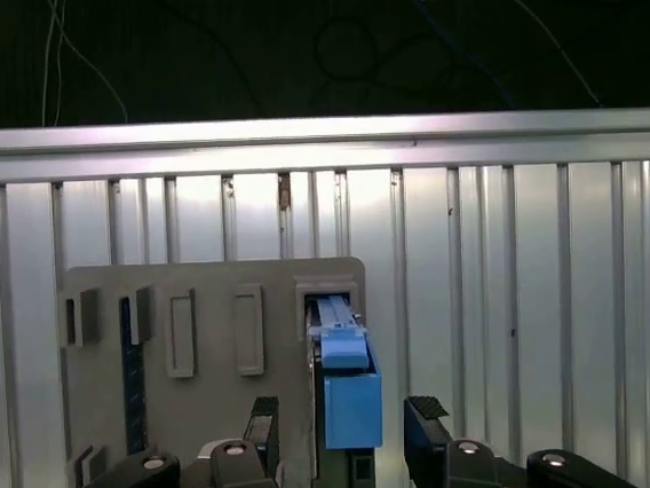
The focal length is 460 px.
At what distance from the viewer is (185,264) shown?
31.1 cm

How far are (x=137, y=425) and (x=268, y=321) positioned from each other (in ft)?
0.36

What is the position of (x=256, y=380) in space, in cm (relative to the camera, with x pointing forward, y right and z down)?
(31.3, -4.7, 9.4)

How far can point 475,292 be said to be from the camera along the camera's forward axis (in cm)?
32.8

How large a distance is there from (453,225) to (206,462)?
0.26 meters

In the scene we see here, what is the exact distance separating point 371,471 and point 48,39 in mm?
1335

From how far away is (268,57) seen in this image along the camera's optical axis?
112.9 cm

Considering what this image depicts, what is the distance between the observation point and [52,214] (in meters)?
0.31

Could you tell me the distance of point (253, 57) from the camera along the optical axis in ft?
3.70

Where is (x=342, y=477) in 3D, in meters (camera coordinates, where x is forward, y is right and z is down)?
(0.168, 0.007, 0.086)

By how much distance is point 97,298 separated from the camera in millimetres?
307

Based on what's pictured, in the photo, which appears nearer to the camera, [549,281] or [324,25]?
[549,281]

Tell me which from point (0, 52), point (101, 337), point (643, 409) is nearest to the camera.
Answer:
point (101, 337)

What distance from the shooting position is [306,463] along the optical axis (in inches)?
12.39

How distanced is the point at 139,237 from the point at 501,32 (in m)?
1.15

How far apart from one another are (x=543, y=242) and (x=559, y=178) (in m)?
0.05

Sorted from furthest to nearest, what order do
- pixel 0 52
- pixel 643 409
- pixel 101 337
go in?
pixel 0 52 → pixel 643 409 → pixel 101 337

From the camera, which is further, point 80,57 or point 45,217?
point 80,57

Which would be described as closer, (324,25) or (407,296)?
(407,296)

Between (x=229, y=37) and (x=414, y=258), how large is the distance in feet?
3.29

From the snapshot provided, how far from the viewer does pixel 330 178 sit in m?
0.32

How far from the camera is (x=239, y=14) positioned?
1.12 meters

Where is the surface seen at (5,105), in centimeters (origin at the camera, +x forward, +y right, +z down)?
(112.1, -81.3, -35.1)
